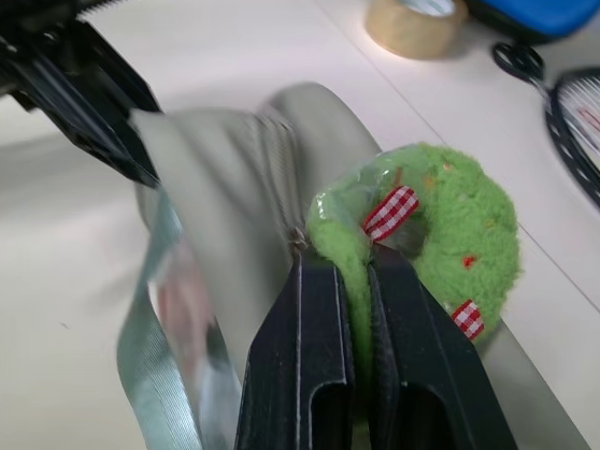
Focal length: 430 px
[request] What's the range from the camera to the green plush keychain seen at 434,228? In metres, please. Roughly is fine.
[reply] 0.10
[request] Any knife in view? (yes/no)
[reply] no
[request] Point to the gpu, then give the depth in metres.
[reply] not in the image
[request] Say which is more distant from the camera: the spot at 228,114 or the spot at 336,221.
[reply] spot at 228,114
